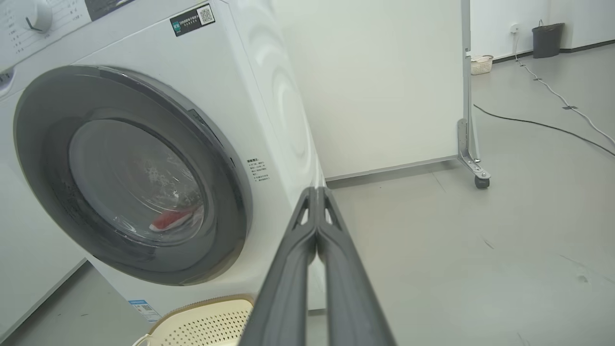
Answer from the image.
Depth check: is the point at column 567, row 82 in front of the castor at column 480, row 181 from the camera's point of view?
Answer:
no
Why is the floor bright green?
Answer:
It isn't green; the floor is grey.
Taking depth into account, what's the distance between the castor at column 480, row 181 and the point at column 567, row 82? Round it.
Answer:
1.41 m
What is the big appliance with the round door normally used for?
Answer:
Washing clothes.
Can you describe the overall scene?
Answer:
A white front-loading washing machine stands on a grey floor, with a perforated basket in front of it and a large white board on a wheeled stand beside it. The dark jaws of a gripper reach in from the bottom, and a bin and some cables can be seen in the background.
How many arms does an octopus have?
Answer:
Eight.
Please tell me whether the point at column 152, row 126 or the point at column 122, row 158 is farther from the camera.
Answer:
the point at column 122, row 158
